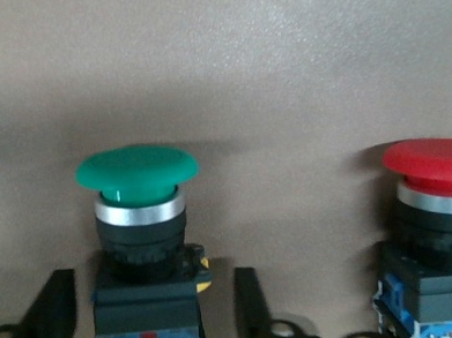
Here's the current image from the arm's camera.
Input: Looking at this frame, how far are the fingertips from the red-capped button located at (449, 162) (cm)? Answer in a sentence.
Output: The red-capped button located at (449, 162) sits 10.8 centimetres from the gripper's fingertips.
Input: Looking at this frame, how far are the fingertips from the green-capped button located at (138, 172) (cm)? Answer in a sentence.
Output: The green-capped button located at (138, 172) sits 5.3 centimetres from the gripper's fingertips.
